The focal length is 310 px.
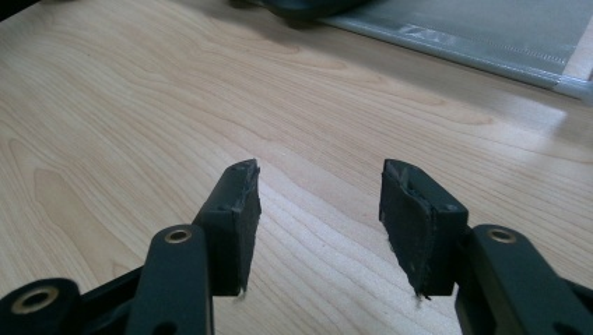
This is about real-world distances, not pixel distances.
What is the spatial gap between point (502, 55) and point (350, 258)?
0.195 metres

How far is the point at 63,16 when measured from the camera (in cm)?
39.8

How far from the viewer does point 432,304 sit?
14.9 centimetres

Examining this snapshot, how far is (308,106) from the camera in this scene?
0.237m

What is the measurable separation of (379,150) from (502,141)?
3.04 inches

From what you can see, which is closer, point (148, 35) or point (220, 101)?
point (220, 101)

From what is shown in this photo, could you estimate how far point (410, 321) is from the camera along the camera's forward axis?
146 mm

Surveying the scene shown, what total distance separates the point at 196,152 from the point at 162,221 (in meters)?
0.056

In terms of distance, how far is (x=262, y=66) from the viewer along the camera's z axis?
27.5 cm

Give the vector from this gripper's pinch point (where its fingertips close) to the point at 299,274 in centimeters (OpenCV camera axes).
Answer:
(-0.6, 5.2, 5.5)

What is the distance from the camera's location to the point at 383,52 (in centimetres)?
25.9

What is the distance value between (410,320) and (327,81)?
0.180m

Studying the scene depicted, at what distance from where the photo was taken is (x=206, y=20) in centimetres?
33.6

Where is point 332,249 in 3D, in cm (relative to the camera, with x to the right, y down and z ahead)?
(2.1, 4.6, 17.2)

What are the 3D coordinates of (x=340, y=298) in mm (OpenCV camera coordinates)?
(23, 68, 157)

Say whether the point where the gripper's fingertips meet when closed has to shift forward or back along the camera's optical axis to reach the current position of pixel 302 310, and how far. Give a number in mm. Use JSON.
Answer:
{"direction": "forward", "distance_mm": 44}

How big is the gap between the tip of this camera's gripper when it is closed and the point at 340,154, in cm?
9.9

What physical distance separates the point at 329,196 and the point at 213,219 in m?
0.126

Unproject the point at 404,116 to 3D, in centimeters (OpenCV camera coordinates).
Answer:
(7.8, -3.6, 21.7)

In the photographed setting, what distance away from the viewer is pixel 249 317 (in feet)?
0.520

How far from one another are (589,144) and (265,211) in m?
0.202

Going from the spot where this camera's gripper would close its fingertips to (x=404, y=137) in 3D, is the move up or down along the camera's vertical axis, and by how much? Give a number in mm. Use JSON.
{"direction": "up", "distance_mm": 27}

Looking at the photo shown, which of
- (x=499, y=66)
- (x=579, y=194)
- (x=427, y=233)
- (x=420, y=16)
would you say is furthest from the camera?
(x=420, y=16)

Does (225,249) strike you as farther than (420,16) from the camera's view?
No

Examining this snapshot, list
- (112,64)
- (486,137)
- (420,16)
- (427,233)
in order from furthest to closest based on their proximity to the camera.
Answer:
(112,64) > (420,16) > (486,137) > (427,233)

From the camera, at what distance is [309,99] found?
241 mm

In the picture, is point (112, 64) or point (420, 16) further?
point (112, 64)
